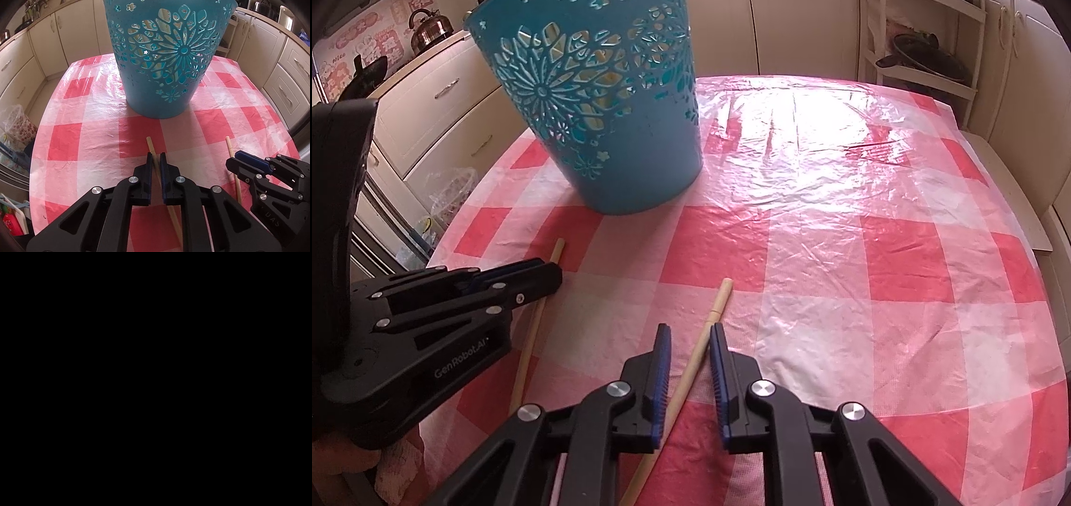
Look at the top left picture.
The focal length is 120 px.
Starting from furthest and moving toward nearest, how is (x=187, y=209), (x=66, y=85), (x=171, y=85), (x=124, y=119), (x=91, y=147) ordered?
(x=66, y=85), (x=124, y=119), (x=91, y=147), (x=171, y=85), (x=187, y=209)

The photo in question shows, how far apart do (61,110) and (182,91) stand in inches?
7.37

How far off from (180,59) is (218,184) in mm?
137

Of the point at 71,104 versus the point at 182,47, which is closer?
the point at 182,47

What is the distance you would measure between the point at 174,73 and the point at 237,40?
103.4 cm

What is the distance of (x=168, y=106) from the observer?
0.139 m

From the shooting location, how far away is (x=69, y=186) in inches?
3.90

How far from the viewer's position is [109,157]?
0.413 feet

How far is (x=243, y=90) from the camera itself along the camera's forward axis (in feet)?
0.718

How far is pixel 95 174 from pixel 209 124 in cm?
16.4

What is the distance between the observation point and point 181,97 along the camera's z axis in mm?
130

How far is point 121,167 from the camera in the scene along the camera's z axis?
12.2 cm

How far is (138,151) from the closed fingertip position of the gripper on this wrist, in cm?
1.8

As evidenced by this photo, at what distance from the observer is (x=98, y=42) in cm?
76.5

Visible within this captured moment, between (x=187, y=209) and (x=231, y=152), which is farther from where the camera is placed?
(x=231, y=152)

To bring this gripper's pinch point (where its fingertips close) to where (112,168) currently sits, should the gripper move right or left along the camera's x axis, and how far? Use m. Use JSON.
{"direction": "left", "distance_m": 0.046}

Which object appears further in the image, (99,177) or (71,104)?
(71,104)

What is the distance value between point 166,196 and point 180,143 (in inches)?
3.30

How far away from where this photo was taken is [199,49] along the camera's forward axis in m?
0.076

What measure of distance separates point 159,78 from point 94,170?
0.118 metres

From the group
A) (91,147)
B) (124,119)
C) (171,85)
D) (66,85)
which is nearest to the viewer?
(171,85)

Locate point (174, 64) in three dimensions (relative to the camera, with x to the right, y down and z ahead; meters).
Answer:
(0.016, -0.050, 0.086)

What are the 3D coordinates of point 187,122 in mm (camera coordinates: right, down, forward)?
(46, -5, 161)

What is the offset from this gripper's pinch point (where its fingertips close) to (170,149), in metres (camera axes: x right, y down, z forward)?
(0.020, -0.007, 0.007)

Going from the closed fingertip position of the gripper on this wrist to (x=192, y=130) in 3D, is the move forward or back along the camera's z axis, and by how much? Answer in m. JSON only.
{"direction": "forward", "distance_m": 0.025}

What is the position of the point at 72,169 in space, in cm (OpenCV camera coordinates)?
(-9.7, 5.2, 11.1)

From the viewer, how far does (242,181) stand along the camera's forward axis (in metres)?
0.113
